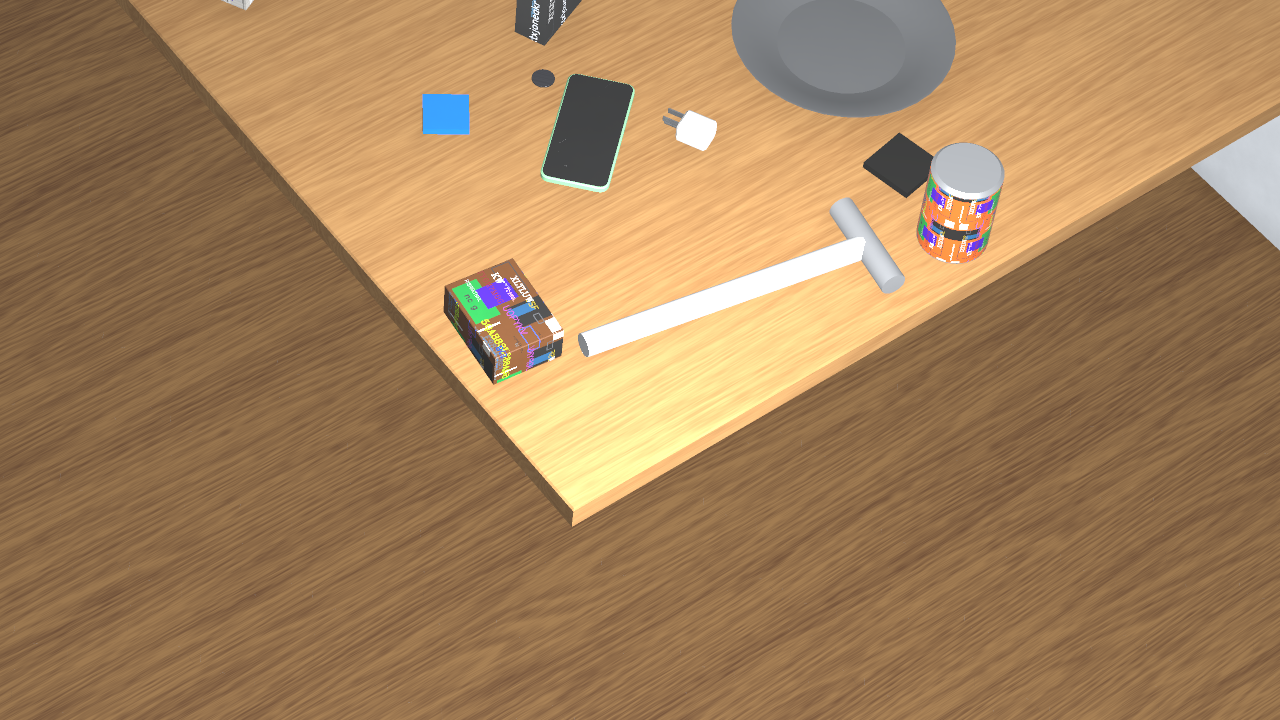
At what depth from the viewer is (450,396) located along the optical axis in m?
4.30

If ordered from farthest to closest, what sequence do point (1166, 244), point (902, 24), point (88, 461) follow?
point (1166, 244) > point (88, 461) > point (902, 24)

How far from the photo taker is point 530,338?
10.359 feet

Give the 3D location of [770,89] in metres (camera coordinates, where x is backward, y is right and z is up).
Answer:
(-3.403, 0.136, 0.282)

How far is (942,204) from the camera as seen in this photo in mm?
3244

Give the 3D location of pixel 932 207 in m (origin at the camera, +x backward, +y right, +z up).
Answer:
(-3.261, 0.292, 0.152)

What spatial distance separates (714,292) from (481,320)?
23.9 cm

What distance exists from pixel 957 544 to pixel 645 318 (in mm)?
1123

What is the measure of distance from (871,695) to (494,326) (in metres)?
1.10

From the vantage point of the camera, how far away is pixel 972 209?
323.7cm

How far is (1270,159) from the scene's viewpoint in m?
4.48

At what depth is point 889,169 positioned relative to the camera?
11.053ft

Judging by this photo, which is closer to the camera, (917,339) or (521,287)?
(521,287)

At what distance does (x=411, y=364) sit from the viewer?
432.3cm

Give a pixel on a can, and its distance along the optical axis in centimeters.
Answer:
[960,202], 322.9 centimeters

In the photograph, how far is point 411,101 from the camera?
3387 mm

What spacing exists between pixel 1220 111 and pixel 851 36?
40.0 cm

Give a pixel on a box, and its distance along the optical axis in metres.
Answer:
[503, 321], 3.167 metres

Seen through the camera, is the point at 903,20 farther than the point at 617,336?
Yes
